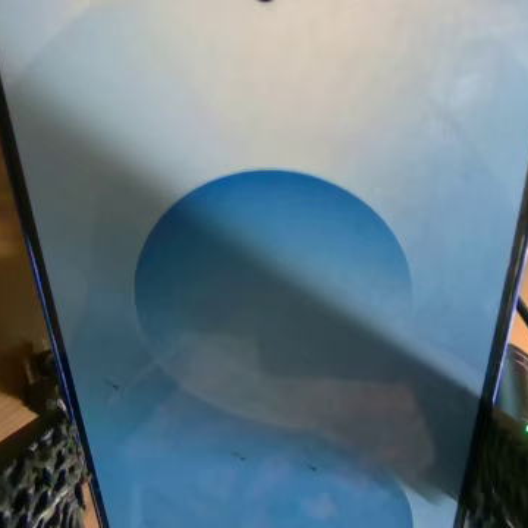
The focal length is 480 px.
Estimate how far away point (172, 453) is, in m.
0.09
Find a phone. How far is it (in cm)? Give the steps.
Pixel: (275, 153)
Edge pixels: (34, 264), (521, 264)
Apparent size = 521 - 34 = 487 px
True size ~ 7.7 cm
Depth = focal length * true size / apparent size = 480 * 7.7 / 487 = 7.6 cm
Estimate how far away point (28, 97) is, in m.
0.07
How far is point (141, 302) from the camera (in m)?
0.08
